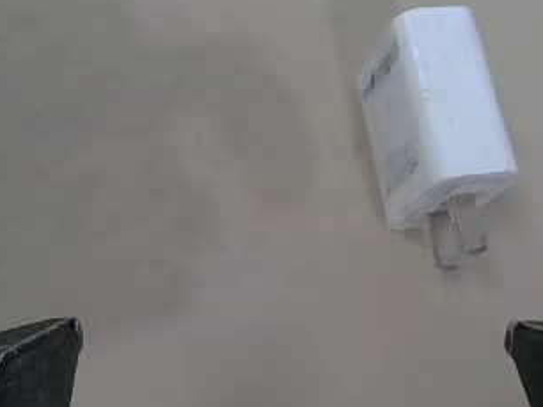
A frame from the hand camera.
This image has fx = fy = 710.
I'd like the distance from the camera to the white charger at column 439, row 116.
0.164 metres
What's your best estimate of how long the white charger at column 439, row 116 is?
0.065 metres
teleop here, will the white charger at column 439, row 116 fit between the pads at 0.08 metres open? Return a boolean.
True
